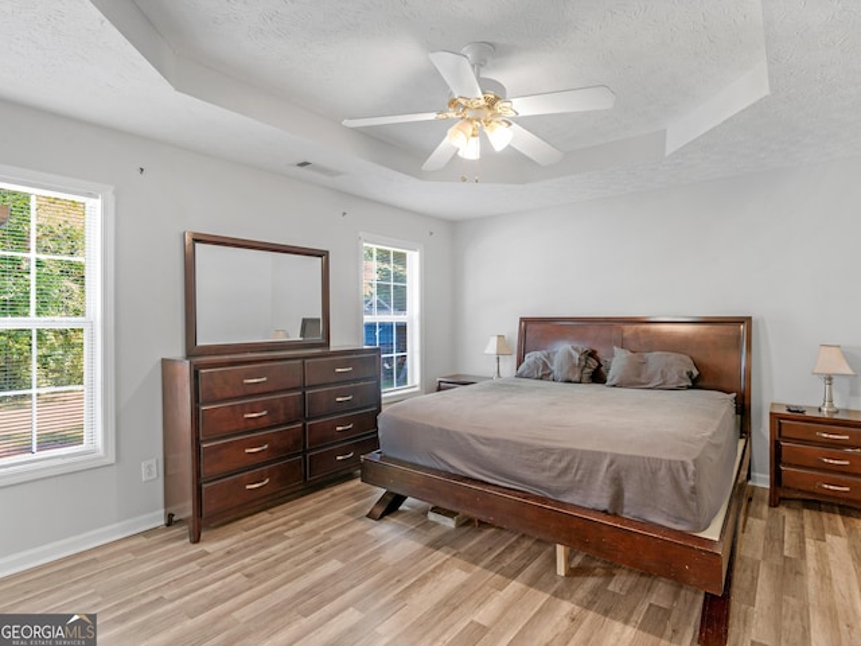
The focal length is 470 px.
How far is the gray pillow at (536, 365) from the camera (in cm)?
442.2
